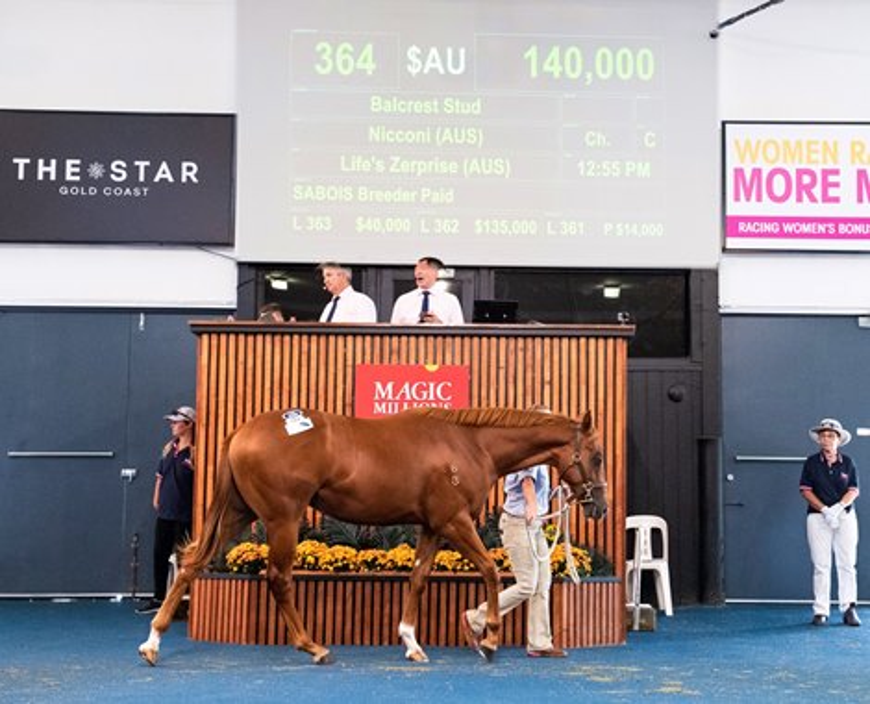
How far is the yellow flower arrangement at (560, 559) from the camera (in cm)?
945.7
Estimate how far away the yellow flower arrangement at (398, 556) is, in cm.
930.5
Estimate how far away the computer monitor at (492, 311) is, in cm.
1045.3
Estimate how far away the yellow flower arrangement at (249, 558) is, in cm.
928.9
